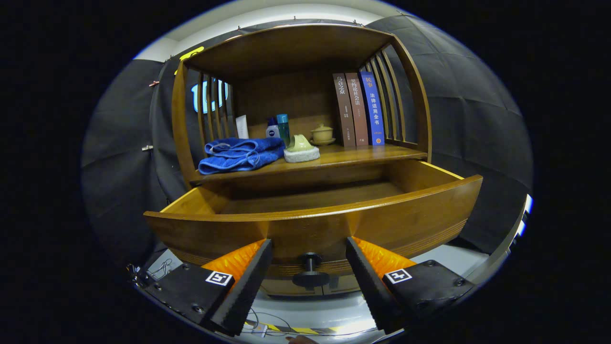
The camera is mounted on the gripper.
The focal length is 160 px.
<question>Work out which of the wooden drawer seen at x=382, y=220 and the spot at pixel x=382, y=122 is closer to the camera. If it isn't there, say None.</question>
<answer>The wooden drawer seen at x=382, y=220.</answer>
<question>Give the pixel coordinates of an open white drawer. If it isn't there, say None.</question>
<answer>None</answer>
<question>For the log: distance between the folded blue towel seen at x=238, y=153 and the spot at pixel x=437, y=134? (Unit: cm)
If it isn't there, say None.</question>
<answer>About 96 centimeters.</answer>
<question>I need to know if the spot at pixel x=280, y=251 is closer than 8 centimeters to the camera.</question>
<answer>No.</answer>
